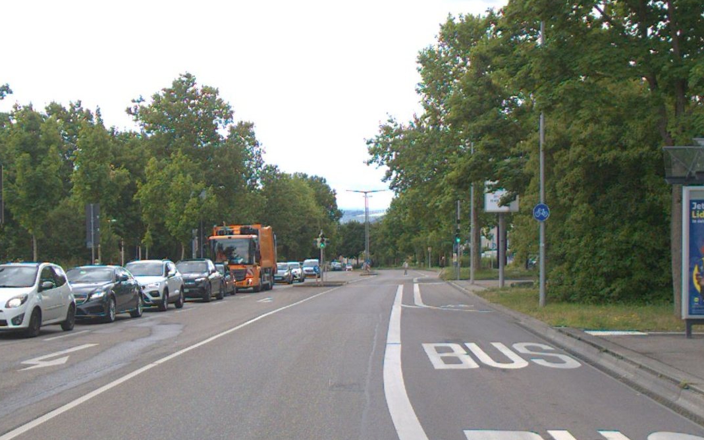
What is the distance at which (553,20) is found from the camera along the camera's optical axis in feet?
72.1

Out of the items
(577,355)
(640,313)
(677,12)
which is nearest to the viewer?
(577,355)

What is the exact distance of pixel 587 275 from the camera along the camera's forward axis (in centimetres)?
2654

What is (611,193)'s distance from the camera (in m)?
26.0

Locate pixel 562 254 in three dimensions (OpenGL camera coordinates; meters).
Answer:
(5.46, -0.86, -28.10)

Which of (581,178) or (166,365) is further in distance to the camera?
(581,178)

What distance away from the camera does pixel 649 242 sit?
83.9ft

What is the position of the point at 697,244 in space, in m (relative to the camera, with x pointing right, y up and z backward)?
(5.40, -0.37, -17.10)

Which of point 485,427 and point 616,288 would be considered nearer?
point 485,427

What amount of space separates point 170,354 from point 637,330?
7819mm

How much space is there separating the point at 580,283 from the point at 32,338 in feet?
44.9

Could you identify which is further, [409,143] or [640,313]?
[409,143]

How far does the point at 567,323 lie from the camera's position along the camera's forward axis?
20.5 m

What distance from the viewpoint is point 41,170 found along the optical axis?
37.1 metres

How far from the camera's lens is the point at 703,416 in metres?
10.3

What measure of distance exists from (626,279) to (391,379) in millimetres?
14225

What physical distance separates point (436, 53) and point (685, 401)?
213 feet

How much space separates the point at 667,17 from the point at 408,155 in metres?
55.4

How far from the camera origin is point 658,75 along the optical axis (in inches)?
846

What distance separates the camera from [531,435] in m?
9.13

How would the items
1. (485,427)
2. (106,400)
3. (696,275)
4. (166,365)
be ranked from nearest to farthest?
(485,427) → (106,400) → (166,365) → (696,275)

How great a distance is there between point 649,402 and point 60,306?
14420 mm

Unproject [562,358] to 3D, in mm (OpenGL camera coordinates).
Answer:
(3022, -1902, -15469)
